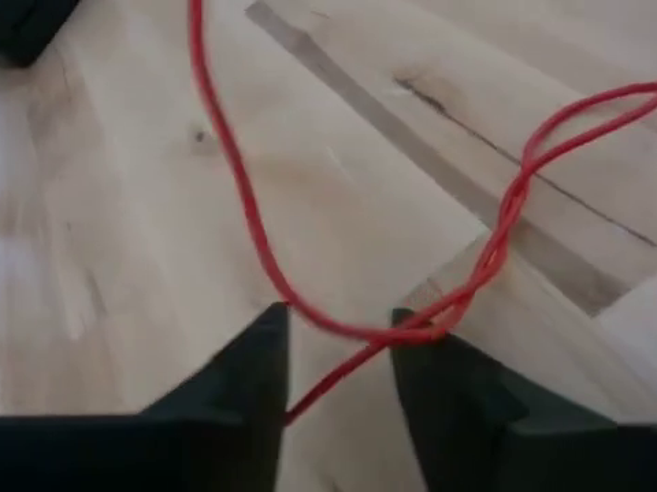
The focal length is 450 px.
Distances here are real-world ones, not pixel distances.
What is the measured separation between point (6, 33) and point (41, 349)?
23.0 centimetres

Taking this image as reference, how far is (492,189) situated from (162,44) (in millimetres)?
194

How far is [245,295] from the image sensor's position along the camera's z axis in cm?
13.7

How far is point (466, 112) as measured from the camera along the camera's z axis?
13.5 centimetres

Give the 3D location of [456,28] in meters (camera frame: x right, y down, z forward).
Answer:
(0.043, -0.073, 0.151)

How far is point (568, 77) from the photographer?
12.6 cm

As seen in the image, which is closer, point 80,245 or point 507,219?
point 507,219

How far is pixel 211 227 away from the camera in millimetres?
156

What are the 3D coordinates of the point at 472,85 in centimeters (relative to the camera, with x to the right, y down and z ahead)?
(4.4, -4.9, 13.8)

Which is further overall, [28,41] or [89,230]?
[28,41]

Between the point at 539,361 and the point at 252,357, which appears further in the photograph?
the point at 539,361

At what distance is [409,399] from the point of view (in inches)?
3.64

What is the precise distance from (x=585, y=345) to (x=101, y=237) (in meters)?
0.17

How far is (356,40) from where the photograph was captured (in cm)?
16.8

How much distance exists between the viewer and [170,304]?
14.8 centimetres

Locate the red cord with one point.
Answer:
(241, 176)

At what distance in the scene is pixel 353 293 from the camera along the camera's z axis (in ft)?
0.40

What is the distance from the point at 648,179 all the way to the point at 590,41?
0.05 metres
